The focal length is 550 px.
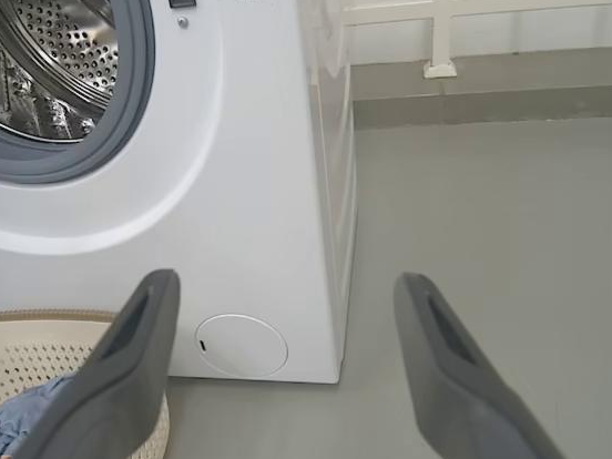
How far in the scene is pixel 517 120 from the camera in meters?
1.167

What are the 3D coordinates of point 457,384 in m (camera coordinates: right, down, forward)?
(0.021, 0.022, 0.082)

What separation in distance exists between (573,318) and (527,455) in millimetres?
706

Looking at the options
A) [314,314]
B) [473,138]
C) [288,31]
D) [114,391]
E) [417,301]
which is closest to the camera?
[114,391]

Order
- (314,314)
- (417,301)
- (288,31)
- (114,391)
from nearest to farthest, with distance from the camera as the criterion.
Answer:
(114,391)
(417,301)
(288,31)
(314,314)

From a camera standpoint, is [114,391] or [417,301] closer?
[114,391]

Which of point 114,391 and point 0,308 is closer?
point 114,391

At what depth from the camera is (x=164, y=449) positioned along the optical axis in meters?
0.581

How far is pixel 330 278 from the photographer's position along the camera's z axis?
1.788 feet

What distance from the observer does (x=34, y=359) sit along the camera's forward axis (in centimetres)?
64.0

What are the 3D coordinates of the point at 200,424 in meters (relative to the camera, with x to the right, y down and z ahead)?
(-0.120, 0.218, 0.626)

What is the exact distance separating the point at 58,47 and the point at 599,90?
993 mm

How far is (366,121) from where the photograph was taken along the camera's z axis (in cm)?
119.6

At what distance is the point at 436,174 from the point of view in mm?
1022

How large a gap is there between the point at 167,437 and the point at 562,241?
60.6 centimetres

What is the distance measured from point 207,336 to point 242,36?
333 millimetres

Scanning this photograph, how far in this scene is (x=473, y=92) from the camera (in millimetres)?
1137

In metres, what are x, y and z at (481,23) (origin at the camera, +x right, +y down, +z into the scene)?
(0.392, -0.462, 1.241)

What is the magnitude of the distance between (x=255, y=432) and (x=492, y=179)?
0.625m

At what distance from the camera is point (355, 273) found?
31.92 inches

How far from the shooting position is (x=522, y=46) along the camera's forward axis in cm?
126.2

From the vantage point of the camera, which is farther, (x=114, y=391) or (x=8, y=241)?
(x=8, y=241)

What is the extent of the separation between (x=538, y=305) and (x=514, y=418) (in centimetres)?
71.0
